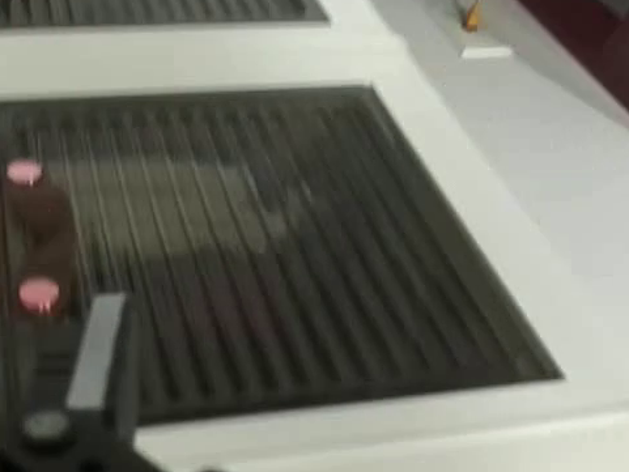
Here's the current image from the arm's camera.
Operator: Estimate how far from the lens the spot at (294, 421) is.
Robot: In this image, the depth of the spot at (294, 421) is roughly 317 millimeters.
Operator: So which is further, the spot at (442, 404) or the spot at (424, 226)?
Robot: Out of the spot at (442, 404) and the spot at (424, 226), the one further from the camera is the spot at (424, 226).
Operator: how far away is the spot at (540, 386) from the camera in this shot
Robot: The estimated depth of the spot at (540, 386) from the camera is 346 millimeters.
Operator: camera to the spot at (253, 267) distance pls
Robot: The estimated depth of the spot at (253, 267) from the camera is 375 millimeters.
Operator: distance from camera to the spot at (195, 442)?
Robot: The spot at (195, 442) appears at a camera distance of 304 millimeters.
Operator: At what distance from the camera does the spot at (611, 446) appear?
Robot: Looking through the camera, the spot at (611, 446) is about 328 millimeters away.
Operator: what is distance between the spot at (253, 267) and the spot at (424, 226)
Robot: The segment joining the spot at (253, 267) and the spot at (424, 226) has a length of 80 millimeters.
